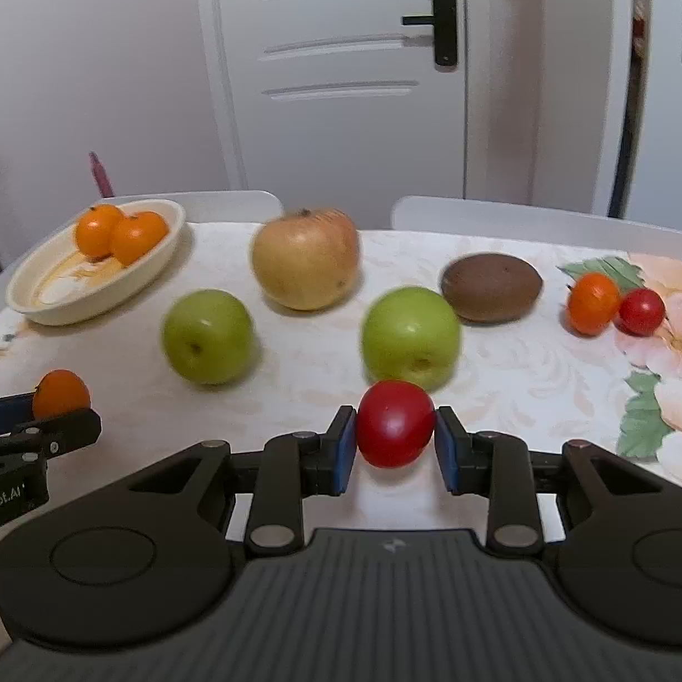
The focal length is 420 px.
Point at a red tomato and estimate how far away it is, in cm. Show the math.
Pixel: (395, 423)
Opposite edges: (396, 381), (396, 467)
Apparent size = 467 - 381 = 86 px
Actual size ≈ 3.0 cm
Distance = focal length · actual size / apparent size = 420 · 3.0 / 86 = 14.7 cm
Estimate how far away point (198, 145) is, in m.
1.173
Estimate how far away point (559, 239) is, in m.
0.315
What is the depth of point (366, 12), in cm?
92.5
